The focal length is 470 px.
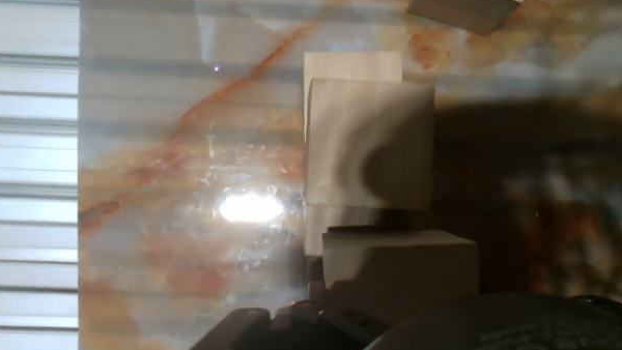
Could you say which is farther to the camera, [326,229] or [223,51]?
[223,51]

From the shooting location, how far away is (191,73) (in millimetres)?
333

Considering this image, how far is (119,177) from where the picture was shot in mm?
329

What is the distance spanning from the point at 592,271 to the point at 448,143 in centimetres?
13.9

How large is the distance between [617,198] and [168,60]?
336 mm

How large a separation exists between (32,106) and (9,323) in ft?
0.496

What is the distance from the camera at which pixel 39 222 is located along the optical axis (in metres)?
0.327

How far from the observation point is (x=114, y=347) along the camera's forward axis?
1.064 feet

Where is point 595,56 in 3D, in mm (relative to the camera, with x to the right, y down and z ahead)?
(207, -86, 341)

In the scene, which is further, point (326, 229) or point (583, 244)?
point (583, 244)

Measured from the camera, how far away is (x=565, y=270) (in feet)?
1.097

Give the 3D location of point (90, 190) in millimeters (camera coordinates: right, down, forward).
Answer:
(-153, 10, 328)

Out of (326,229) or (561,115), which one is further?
(561,115)

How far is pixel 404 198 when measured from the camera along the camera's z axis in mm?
218

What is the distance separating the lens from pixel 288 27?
1.103 feet

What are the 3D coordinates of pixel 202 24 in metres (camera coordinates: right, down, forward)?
(-0.077, -0.107, 0.335)

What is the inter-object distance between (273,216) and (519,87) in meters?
0.200

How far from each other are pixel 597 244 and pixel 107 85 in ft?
1.201

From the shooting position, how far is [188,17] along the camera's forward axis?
33.5cm

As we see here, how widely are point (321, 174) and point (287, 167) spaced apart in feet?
0.386

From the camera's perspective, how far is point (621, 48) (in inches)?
13.47
